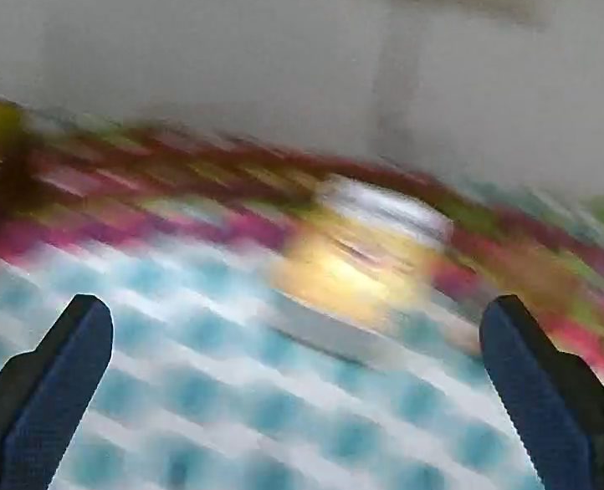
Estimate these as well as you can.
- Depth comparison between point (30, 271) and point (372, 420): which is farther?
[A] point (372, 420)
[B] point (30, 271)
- B
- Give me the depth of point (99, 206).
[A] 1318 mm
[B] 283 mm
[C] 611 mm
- B
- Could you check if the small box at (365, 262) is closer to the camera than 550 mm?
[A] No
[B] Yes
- B
